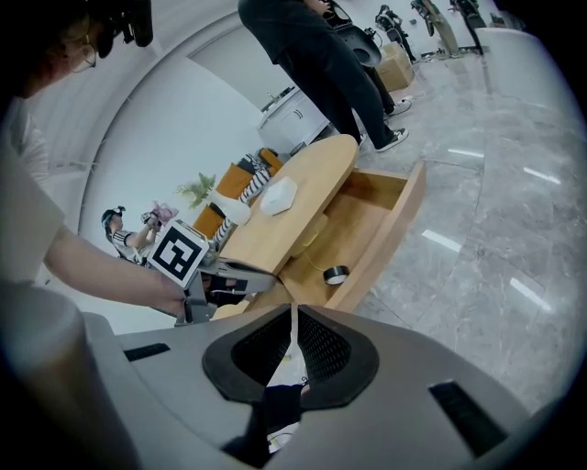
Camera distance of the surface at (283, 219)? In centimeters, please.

37.2 centimeters

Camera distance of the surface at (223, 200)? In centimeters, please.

53.9 centimeters

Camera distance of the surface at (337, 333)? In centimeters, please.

6.0 centimeters

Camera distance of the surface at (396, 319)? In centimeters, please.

39.4 centimeters

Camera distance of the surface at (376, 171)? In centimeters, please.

28.1 centimeters

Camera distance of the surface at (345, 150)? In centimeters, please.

33.3 centimeters

